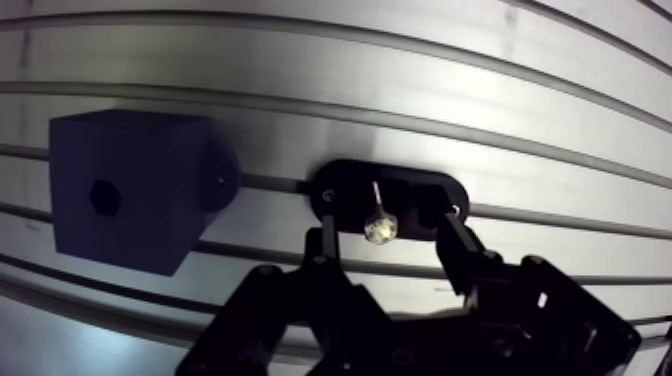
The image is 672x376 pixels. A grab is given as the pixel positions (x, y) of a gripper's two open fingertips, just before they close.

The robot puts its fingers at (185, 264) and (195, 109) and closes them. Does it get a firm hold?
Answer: Yes

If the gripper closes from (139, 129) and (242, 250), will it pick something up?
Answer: No

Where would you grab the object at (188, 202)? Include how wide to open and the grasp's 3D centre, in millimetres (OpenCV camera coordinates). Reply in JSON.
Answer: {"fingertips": [[186, 107], [188, 264]], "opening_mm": 90, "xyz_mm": [-74, -1, 200]}

